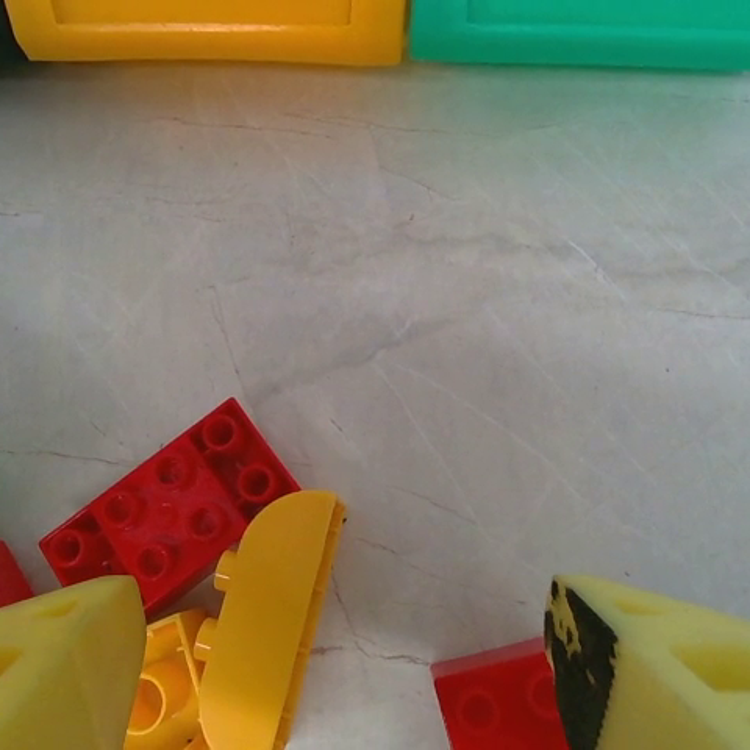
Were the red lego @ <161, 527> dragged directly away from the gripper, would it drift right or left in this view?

Left

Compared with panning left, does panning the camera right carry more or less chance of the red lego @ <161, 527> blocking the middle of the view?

Less

